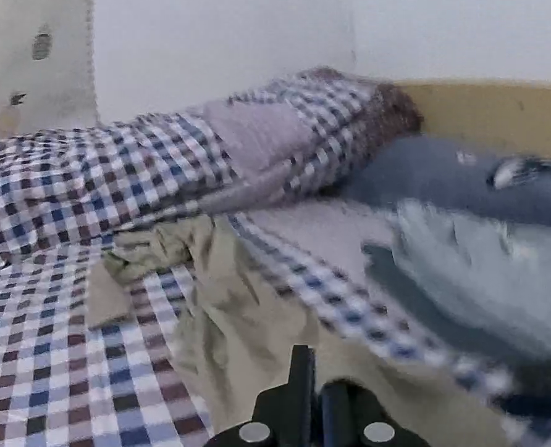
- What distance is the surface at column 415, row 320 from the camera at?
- Approximately 47.0 centimeters.
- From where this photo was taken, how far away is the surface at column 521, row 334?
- Approximately 30.5 centimeters.
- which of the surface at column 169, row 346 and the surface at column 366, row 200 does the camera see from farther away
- The surface at column 366, row 200.
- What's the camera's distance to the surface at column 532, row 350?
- Approximately 30.1 centimeters.
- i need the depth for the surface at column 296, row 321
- Approximately 38.3 centimeters.
